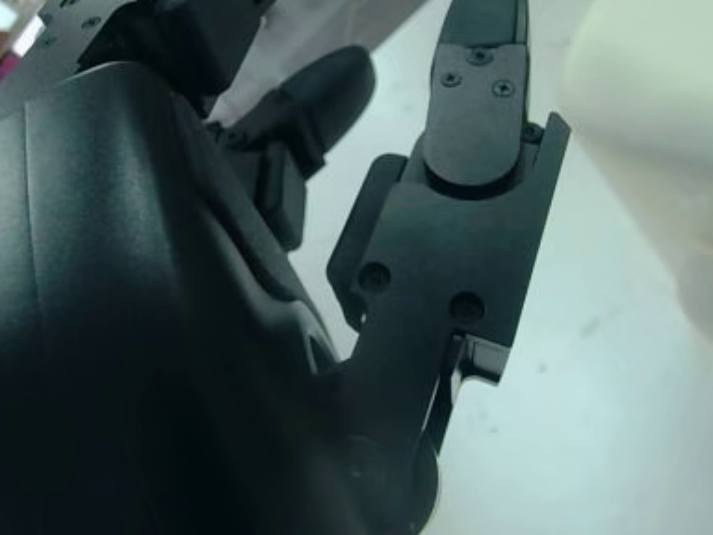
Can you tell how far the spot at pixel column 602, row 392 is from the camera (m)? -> 0.262 metres
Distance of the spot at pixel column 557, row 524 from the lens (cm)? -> 25.2 centimetres
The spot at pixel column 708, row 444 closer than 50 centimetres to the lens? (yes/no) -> yes
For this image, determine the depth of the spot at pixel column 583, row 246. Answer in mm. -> 297 millimetres
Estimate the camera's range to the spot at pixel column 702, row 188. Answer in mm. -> 121 millimetres
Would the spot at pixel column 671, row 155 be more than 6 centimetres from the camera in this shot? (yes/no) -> yes
